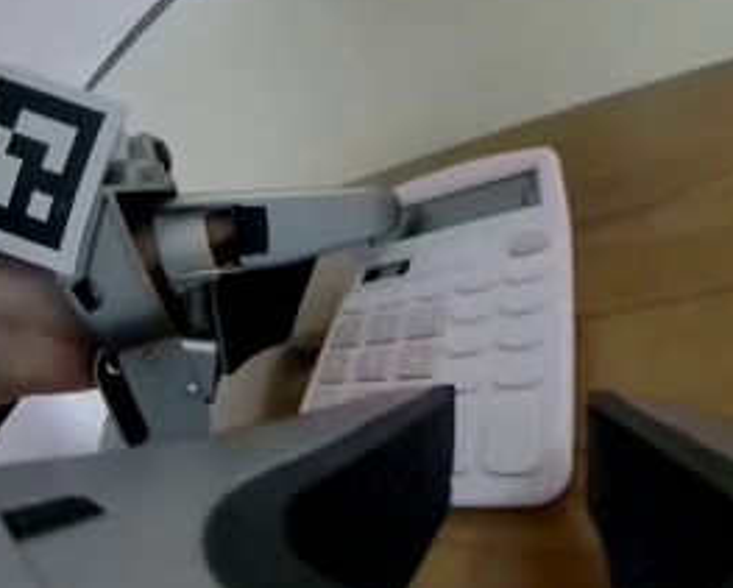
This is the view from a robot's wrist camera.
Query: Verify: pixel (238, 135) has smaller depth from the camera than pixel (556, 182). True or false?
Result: false
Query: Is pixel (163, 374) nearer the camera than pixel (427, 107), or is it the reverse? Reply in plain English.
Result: Pretty sure it's pixel (163, 374).
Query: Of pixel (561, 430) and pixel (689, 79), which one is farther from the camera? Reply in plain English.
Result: Pixel (689, 79), by depth.
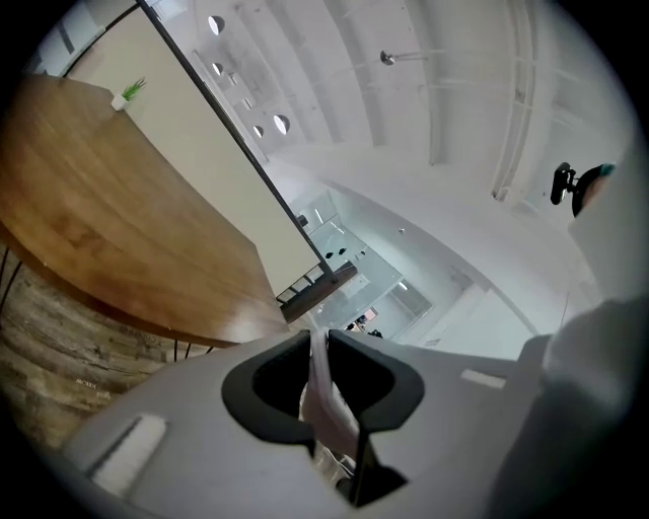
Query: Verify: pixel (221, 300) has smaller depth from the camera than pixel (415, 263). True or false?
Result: true
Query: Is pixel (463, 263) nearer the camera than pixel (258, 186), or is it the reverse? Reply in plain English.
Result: Pretty sure it's pixel (258, 186).
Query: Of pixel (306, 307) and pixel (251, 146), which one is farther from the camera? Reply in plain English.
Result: Pixel (251, 146), by depth.
